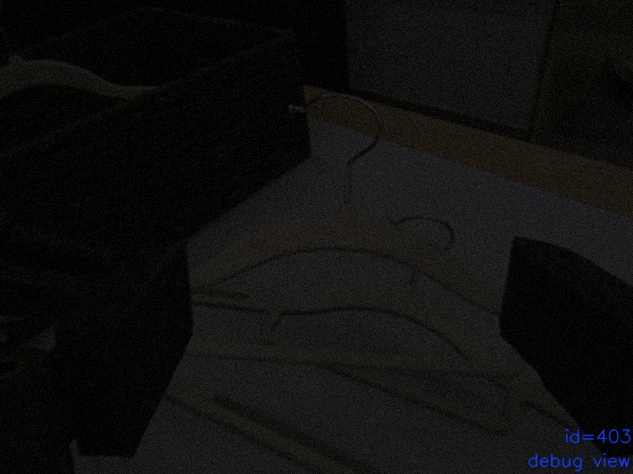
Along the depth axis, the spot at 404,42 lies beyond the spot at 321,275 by 112.8 centimetres.
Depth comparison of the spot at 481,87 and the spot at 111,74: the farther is the spot at 481,87.
